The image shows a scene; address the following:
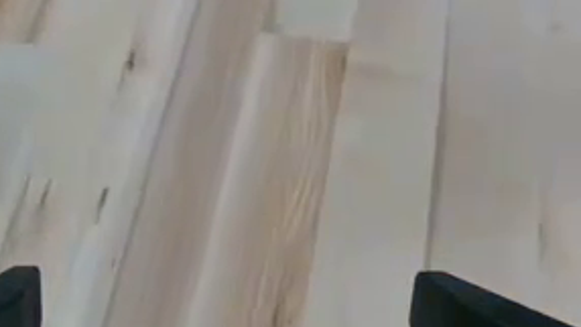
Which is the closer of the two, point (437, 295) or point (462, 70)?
point (437, 295)

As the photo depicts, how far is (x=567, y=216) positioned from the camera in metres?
0.29

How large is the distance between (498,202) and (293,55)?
0.11 meters

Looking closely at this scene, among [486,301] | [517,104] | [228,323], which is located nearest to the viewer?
[486,301]

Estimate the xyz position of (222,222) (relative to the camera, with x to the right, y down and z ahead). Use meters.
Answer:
(-0.030, 0.025, 0.281)

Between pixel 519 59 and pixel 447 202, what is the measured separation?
8.5cm

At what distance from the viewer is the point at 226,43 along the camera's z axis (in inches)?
12.87

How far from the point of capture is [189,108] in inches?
12.11

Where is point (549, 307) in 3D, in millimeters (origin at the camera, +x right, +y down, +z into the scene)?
(98, 56, 275)

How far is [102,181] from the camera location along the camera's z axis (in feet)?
0.94

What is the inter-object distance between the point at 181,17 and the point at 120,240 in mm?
124

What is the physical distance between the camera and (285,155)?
0.30 metres

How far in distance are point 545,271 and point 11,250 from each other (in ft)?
0.72

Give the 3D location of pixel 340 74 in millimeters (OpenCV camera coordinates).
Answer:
(22, -42, 322)

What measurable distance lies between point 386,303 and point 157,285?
92mm

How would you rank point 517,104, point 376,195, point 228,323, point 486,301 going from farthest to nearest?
1. point 517,104
2. point 376,195
3. point 228,323
4. point 486,301

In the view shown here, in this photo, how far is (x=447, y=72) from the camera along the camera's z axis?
0.33 meters

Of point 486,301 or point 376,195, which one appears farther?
point 376,195

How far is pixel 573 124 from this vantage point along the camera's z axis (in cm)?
31.6

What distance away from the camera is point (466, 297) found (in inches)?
3.86

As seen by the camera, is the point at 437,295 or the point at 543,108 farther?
the point at 543,108

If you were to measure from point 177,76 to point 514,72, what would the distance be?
0.16 m

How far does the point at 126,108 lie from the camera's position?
0.30m
